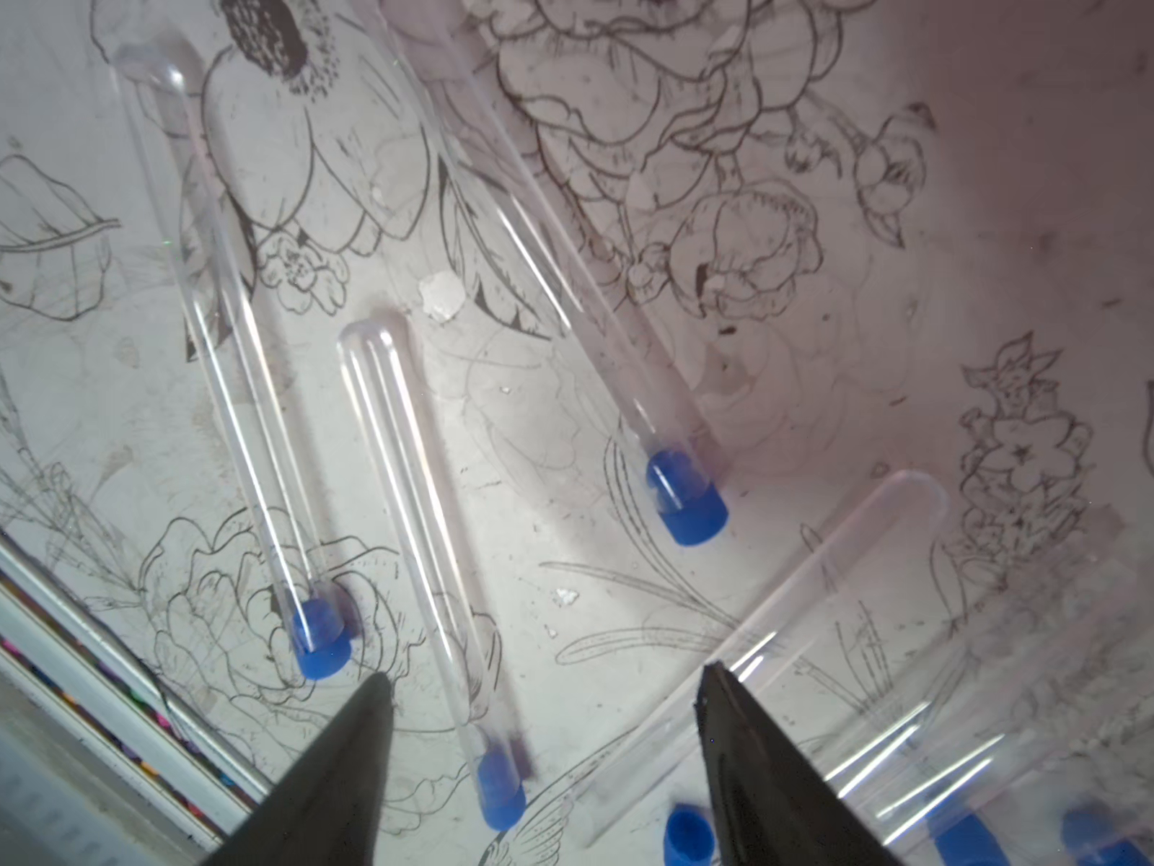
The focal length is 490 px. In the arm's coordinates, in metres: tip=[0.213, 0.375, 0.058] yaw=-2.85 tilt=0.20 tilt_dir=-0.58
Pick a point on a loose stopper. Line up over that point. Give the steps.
Loose stopper: pixel (688, 832)
Going straight down, the gripper lands at: (572, 556)
Offset right in the image ~ 0.041 m
Offset up in the image ~ -0.094 m
Image right, in the arm's axes = (cos(yaw), sin(yaw)) = (cos(-2.85), sin(-2.85)) = (-0.958, -0.287)
Image up, in the arm's axes = (-sin(yaw), cos(yaw)) = (0.287, -0.958)
Move = offset right * image right + offset up * image up = 0.041 * (-0.958, -0.287) + (-0.094) * (0.287, -0.958) = (-0.066, 0.078) m
New position = tip + move = (0.213, 0.375) + (-0.066, 0.078) = (0.147, 0.453) m
Distance to move = sqrt((-0.066)**2 + 0.078**2) = 0.102 m
Already lined up (within 0.02 m)? 0.102 >= 0.02, so no
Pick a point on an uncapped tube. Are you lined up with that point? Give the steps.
Uncapped tube: pixel (766, 652)
Going straight down, the gripper lands at: (572, 556)
Offset right in the image ~ 0.057 m
Offset up in the image ~ -0.025 m
Image right, in the arm's axes = (cos(yaw), sin(yaw)) = (cos(-2.85), sin(-2.85)) = (-0.958, -0.287)
Image up, in the arm's axes = (-sin(yaw), cos(yaw)) = (0.287, -0.958)
Move = offset right * image right + offset up * image up = 0.057 * (-0.958, -0.287) + (-0.025) * (0.287, -0.958) = (-0.062, 0.008) m
New position = tip + move = (0.213, 0.375) + (-0.062, 0.008) = (0.151, 0.383) m
Distance to move = sqrt((-0.062)**2 + 0.008**2) = 0.063 m
Lined up (within 0.02 m)? 0.063 >= 0.02, so no
